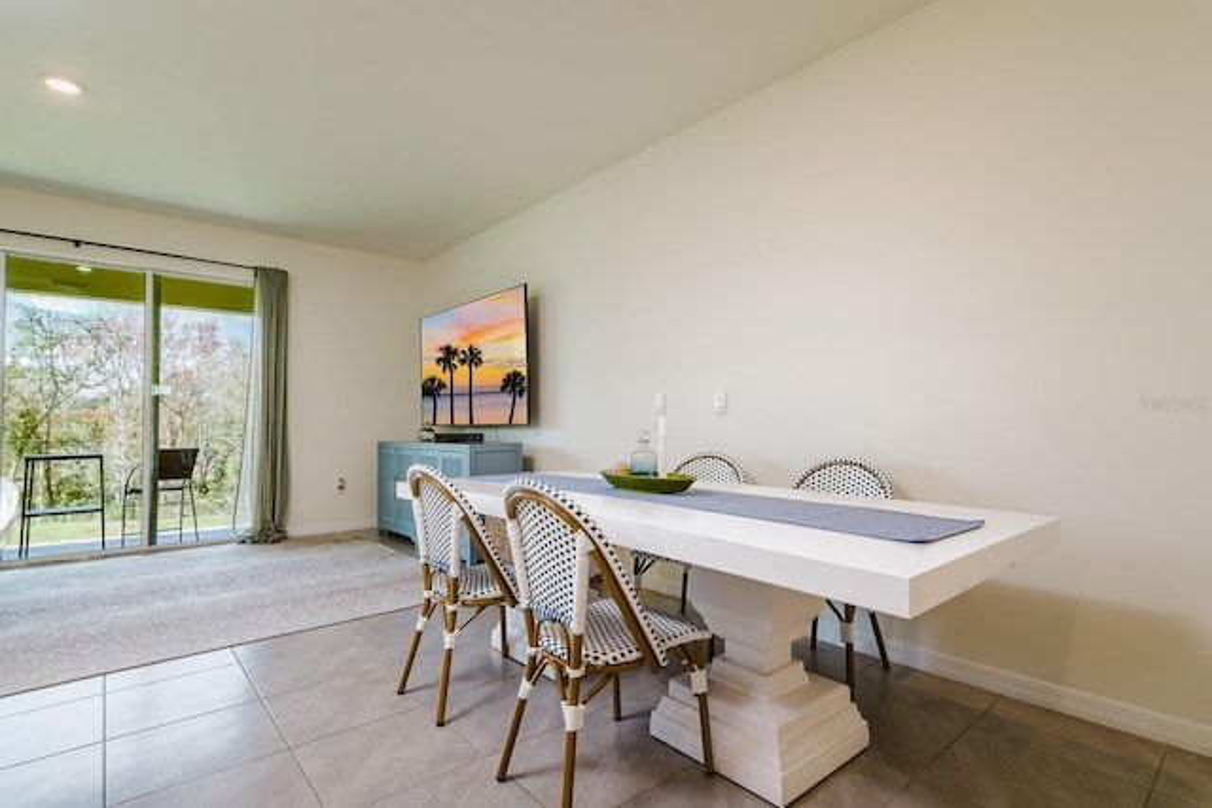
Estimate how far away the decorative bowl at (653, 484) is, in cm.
217.0
